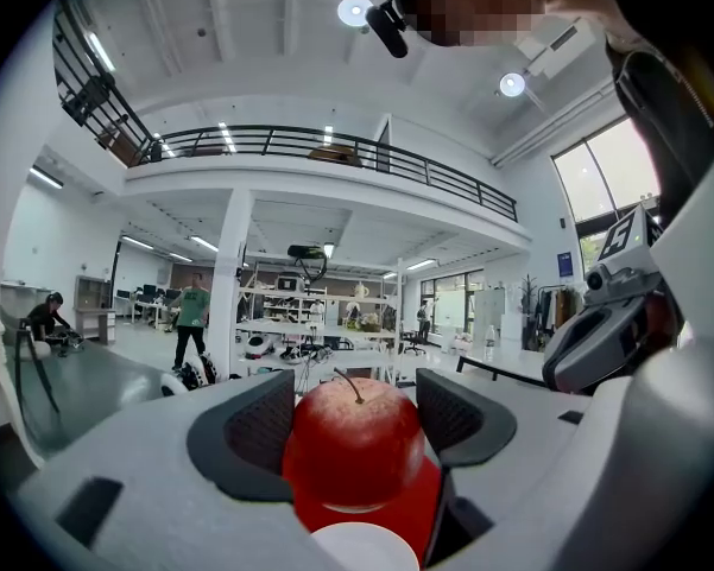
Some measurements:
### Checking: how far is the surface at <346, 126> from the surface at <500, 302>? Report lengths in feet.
19.2

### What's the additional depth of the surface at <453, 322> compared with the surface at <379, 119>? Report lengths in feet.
6.6

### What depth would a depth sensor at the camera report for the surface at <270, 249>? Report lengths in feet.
17.0

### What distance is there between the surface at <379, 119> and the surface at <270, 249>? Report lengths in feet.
15.7

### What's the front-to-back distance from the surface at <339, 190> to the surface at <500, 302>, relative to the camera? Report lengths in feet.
4.4

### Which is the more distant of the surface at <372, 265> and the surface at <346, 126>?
surface at <346, 126>

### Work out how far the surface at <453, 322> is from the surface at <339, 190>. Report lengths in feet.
17.8

